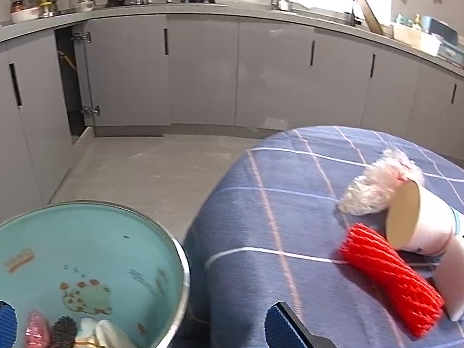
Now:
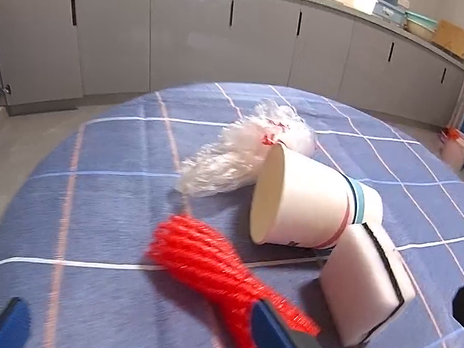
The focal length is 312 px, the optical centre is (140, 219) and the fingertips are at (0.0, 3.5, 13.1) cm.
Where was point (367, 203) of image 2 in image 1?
[462, 224]
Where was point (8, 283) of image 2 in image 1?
[252, 265]
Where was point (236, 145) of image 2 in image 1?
[378, 179]
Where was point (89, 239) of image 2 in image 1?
[293, 239]
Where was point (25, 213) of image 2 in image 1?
[237, 216]
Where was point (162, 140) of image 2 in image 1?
[315, 170]
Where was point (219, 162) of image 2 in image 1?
[371, 190]
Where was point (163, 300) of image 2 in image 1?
[350, 283]
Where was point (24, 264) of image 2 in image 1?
[257, 253]
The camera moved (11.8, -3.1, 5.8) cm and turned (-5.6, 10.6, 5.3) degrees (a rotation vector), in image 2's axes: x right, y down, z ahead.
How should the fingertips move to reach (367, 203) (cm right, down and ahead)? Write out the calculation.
In image 1: (462, 224)
Lens distortion: too large to triangulate
Depth ~ 16.8 cm
Right of the camera ~ 15.2 cm
Down from the camera ~ -1.0 cm
From the fingertips = (right, down, depth) - fingertips = (15.2, -1.0, 16.8) - (0.0, 3.5, 13.1) = (15.2, -4.5, 3.7) cm
Between the fingers? no
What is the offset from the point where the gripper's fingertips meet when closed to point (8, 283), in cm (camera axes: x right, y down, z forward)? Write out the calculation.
In image 1: (252, 265)
Lens distortion: too large to triangulate
Depth ~ 17.0 cm
Right of the camera ~ -7.8 cm
Down from the camera ~ 3.8 cm
From the fingertips = (right, down, depth) - fingertips = (-7.8, 3.8, 17.0) - (0.0, 3.5, 13.1) = (-7.8, 0.3, 3.9) cm
Between the fingers? no
